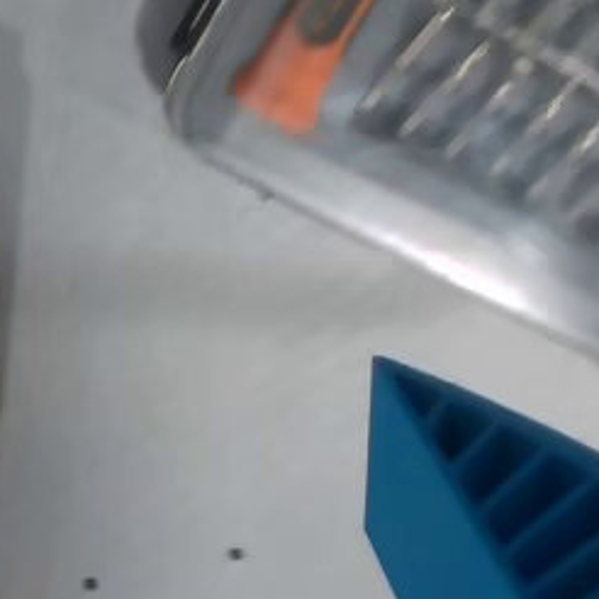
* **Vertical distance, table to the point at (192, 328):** 0 cm
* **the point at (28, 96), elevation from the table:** 0 cm
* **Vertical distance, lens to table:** 30 cm
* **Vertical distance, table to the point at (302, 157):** 2 cm
